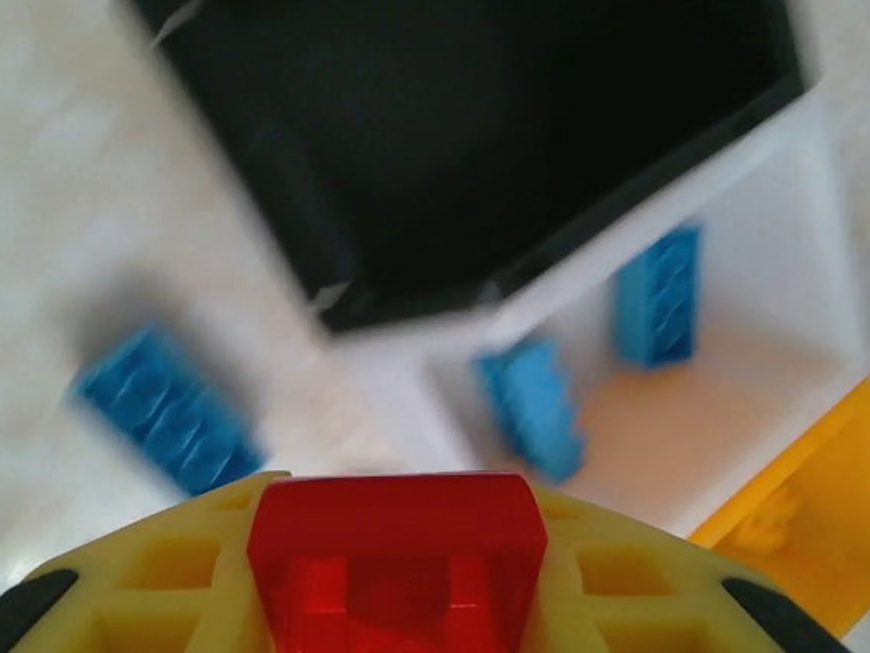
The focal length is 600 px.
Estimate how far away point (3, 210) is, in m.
0.186
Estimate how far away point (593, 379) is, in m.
0.286
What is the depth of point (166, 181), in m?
0.202
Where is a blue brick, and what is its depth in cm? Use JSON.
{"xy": [146, 387], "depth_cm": 19.2}
